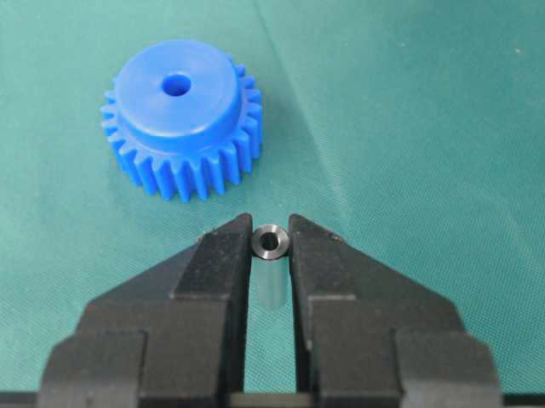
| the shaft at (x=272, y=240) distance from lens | 0.162 meters. |
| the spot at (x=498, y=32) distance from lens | 0.334 meters. |
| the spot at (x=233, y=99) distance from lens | 0.258 meters. |
